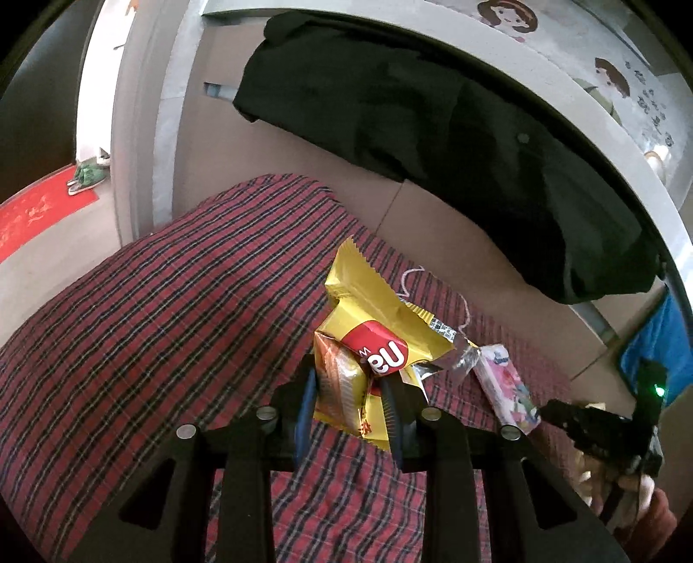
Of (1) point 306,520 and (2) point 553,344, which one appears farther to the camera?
(2) point 553,344

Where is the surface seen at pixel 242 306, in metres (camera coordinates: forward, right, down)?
(0.202, -0.084, 0.011)

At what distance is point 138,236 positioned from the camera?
47.9cm

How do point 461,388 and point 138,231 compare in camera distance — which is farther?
point 138,231

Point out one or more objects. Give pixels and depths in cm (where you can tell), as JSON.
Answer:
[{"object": "black garment", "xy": [433, 112], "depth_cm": 23.2}, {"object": "pink tissue pack", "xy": [506, 387], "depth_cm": 22.0}, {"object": "red plaid cloth", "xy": [173, 312], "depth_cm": 17.1}, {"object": "white string", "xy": [404, 279]}]

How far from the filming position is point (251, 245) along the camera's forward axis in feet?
0.813

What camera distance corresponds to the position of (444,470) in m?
0.050

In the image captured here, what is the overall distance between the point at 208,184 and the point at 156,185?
0.153 meters

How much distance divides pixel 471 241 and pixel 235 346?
29.3 cm

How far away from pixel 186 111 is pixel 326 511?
648mm

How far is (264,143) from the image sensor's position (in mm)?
357

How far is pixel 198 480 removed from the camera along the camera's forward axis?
4.8 cm

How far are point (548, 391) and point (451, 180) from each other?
12.44 inches

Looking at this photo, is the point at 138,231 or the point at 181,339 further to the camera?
the point at 138,231

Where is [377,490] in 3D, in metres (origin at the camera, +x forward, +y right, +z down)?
(0.135, 0.019, 0.126)

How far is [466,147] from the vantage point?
0.775 feet

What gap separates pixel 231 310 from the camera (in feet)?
0.641

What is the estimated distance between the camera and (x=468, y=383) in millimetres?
238
